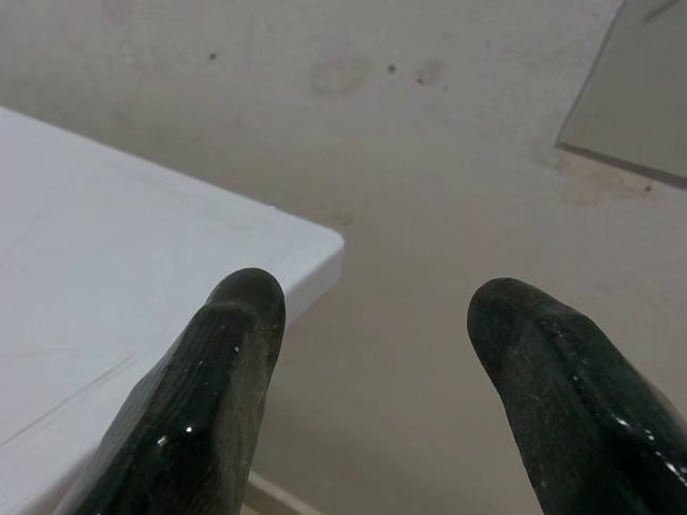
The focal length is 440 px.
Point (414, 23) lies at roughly 45.2 cm from the camera.
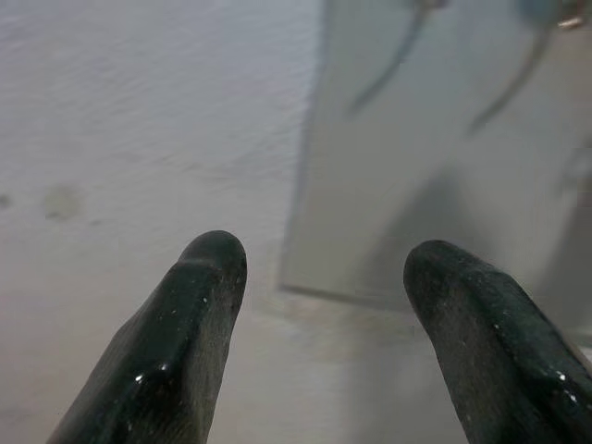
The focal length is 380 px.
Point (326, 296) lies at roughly 24.7 cm from the camera.
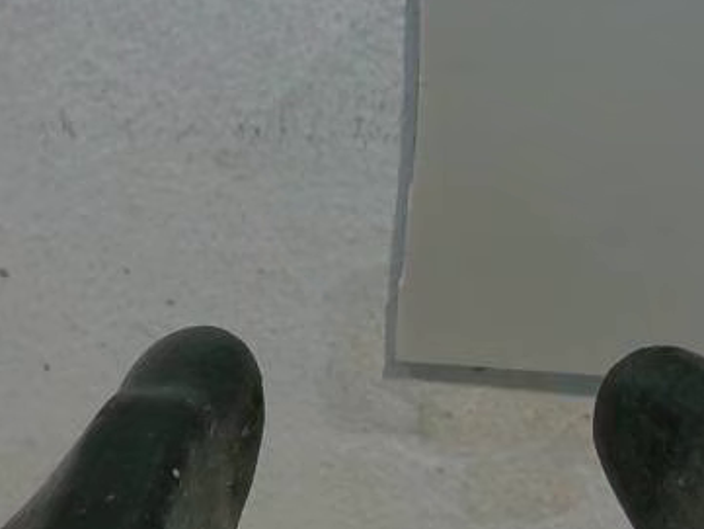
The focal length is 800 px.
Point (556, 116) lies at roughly 21.5 cm from the camera.
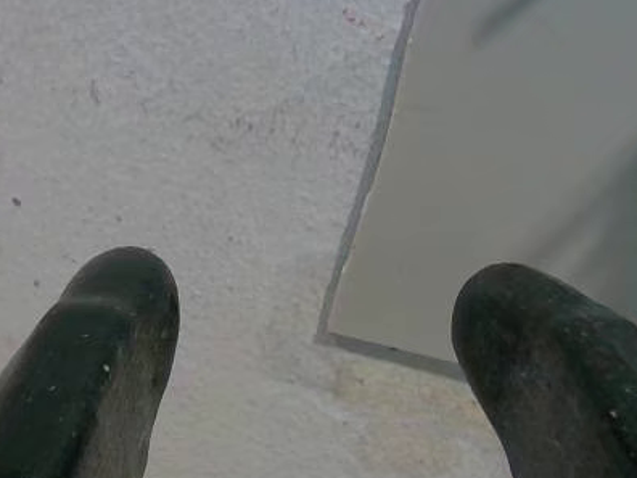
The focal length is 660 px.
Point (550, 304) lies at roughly 8.7 cm from the camera.
